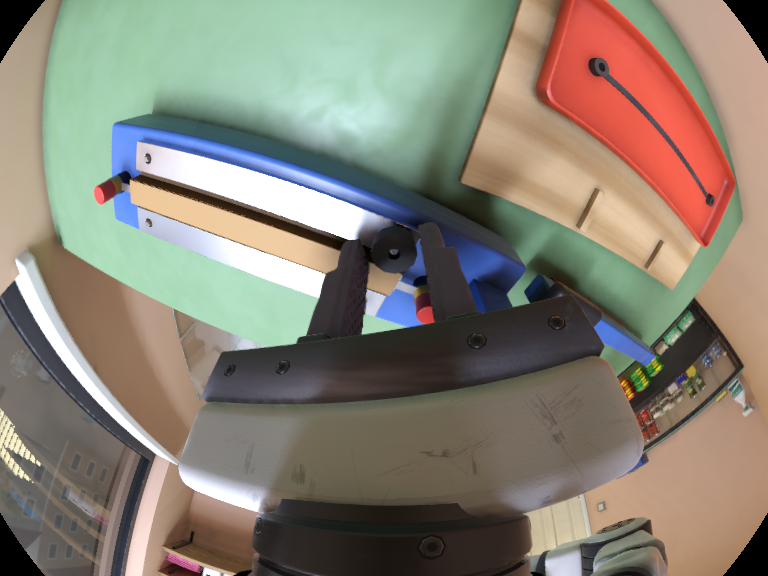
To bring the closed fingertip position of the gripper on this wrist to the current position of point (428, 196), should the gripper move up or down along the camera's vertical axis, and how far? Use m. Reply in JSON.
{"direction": "up", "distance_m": 0.046}

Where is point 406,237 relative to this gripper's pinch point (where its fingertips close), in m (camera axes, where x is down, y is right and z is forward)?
(-0.002, 0.007, -0.014)

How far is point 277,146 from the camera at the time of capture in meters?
0.15

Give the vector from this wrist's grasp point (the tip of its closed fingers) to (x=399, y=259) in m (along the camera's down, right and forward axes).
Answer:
(0.008, 0.003, -0.006)

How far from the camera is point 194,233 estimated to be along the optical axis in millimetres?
153

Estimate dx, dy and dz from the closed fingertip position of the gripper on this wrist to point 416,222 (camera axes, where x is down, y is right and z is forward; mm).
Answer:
(-15, 14, 5)

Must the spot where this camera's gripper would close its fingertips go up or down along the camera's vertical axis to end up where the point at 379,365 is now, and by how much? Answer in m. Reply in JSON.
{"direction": "down", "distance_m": 0.042}

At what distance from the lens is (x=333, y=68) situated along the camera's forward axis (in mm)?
136

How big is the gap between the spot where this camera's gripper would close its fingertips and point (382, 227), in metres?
0.01

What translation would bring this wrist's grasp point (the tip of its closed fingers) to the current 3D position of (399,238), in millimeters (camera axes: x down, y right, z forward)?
(-2, 3, -14)

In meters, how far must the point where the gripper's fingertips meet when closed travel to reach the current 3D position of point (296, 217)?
0.06

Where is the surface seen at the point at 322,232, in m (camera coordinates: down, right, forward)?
(-0.034, -0.038, 0.160)

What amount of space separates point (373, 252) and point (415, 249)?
0.02 meters

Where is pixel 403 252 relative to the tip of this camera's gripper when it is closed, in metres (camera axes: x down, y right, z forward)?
(0.005, 0.005, -0.009)

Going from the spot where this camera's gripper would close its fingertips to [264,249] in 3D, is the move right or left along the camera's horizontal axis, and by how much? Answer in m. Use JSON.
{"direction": "left", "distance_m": 0.079}

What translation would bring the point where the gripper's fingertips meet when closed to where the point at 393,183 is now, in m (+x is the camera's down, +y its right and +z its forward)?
(-0.054, 0.002, 0.039)

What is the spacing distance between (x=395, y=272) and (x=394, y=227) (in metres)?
0.03

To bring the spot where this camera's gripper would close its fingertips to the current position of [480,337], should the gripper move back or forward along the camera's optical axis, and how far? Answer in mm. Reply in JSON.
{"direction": "back", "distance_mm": 92}

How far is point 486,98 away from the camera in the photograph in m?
0.14

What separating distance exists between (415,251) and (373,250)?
0.073ft
